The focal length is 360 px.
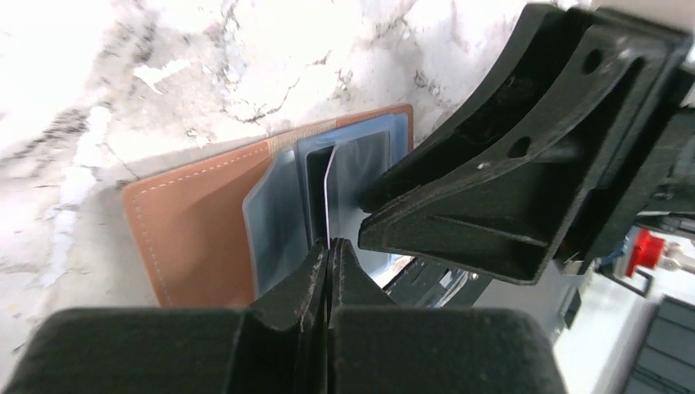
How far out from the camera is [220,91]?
0.440 ft

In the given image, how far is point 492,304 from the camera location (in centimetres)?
41.4

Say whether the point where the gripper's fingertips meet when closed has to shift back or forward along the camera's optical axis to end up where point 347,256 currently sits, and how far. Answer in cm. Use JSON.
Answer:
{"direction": "back", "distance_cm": 3.1}

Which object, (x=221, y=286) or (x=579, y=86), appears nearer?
(x=579, y=86)

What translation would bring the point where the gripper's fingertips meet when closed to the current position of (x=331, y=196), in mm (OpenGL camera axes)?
(-2, 21, -29)

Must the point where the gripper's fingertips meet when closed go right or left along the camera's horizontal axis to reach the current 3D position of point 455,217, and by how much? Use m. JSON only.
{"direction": "right", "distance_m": 0.051}

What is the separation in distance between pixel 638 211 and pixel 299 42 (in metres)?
0.148

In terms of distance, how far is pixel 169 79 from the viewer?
12.1 centimetres

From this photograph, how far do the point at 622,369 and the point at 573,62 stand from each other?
8.793 ft

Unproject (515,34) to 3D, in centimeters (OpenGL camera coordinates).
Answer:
(7.2, 7.3, -15.4)

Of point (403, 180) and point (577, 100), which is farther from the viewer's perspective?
point (403, 180)

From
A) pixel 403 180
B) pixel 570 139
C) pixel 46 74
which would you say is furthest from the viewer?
pixel 403 180

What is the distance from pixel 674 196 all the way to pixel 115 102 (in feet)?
0.664

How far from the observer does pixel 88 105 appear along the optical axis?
4.25 inches

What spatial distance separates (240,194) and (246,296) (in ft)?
0.166

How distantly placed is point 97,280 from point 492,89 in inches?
6.86

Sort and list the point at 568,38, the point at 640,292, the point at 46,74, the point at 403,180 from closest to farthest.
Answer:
1. the point at 46,74
2. the point at 568,38
3. the point at 403,180
4. the point at 640,292

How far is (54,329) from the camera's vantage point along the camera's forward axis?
0.032 meters

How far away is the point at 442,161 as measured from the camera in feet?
0.575

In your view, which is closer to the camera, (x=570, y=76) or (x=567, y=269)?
(x=570, y=76)

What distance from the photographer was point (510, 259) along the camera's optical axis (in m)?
0.157

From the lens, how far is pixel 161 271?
13.5cm

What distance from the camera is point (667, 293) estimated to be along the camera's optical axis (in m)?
2.271

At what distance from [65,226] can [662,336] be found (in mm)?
2914

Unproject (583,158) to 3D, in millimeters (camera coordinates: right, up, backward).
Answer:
(79, 14, -120)

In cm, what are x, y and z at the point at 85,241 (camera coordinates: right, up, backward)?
(-8.9, -1.4, -11.8)

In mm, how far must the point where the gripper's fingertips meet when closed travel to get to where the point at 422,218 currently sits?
40
